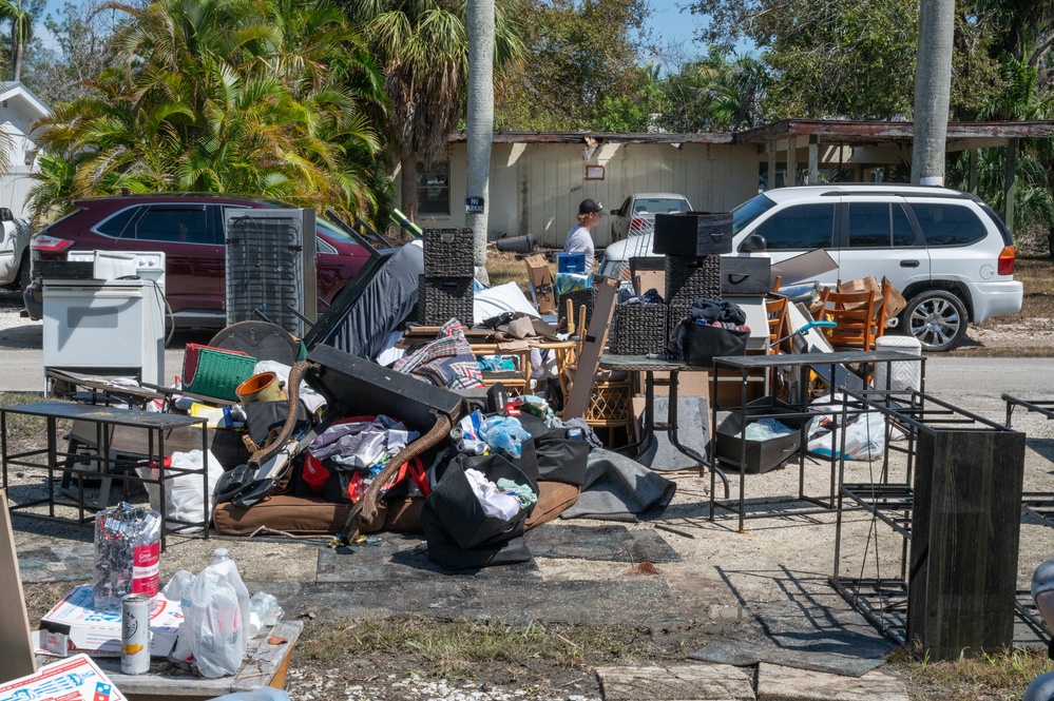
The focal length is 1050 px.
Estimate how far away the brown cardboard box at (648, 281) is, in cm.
941.0
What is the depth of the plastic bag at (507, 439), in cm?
617.2
